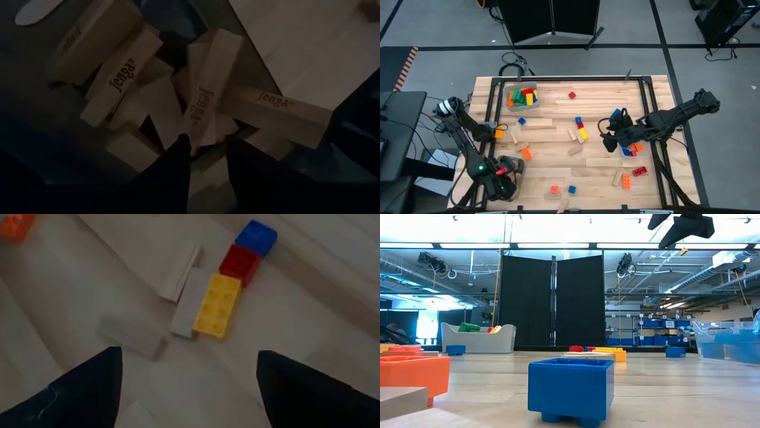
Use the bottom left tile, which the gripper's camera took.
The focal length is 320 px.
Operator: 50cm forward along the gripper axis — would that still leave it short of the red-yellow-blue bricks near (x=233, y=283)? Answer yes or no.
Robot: no
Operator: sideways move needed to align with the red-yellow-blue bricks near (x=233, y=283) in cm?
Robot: right 6.0cm
